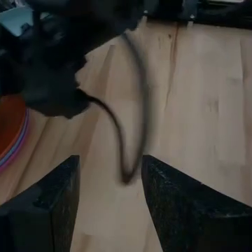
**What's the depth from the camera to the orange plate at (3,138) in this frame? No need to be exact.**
280 millimetres.

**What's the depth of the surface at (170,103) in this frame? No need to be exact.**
438 millimetres.

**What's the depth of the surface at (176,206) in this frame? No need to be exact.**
75 millimetres.

